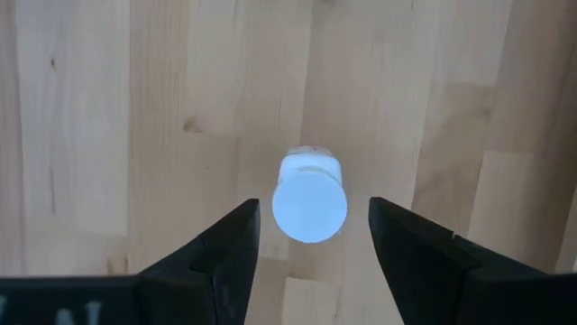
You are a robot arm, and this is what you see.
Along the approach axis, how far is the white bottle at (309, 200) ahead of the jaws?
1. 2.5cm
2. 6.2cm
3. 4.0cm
3

